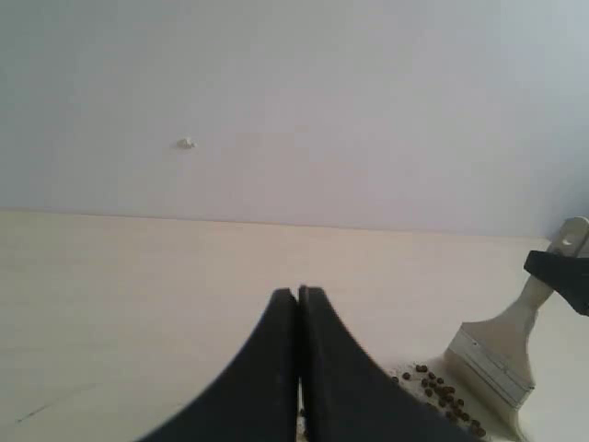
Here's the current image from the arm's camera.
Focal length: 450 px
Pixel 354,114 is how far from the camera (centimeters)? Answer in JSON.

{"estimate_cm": 73.4}

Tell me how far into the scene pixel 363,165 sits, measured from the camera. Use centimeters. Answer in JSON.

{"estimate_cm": 79.0}

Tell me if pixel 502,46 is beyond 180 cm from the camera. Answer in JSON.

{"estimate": false}

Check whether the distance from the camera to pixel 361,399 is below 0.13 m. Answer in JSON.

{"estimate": true}

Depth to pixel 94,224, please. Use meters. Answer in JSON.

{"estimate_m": 0.653}

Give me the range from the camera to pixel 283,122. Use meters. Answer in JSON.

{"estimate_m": 0.701}

